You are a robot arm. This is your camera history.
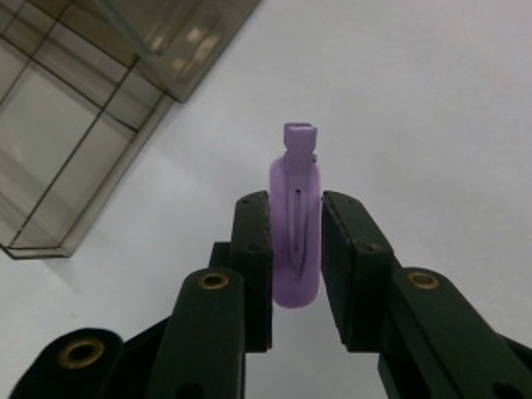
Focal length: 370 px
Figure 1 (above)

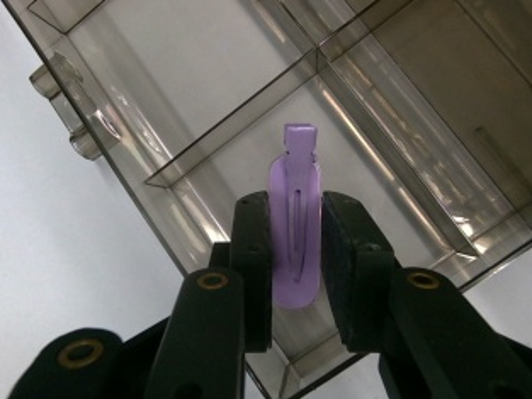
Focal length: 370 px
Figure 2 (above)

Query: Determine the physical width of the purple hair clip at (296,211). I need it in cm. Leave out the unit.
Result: 1.2
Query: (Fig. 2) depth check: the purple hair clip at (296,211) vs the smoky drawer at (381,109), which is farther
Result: smoky drawer
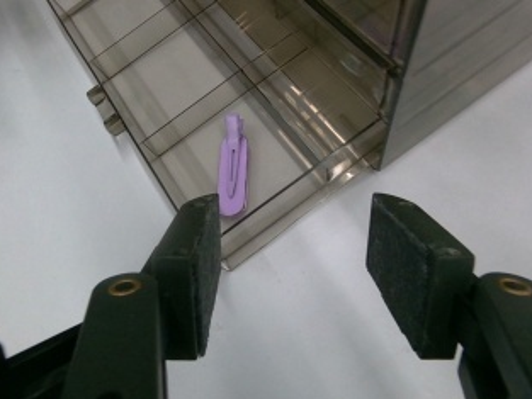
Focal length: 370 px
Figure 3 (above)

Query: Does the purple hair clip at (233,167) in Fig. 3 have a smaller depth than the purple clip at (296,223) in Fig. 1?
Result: No
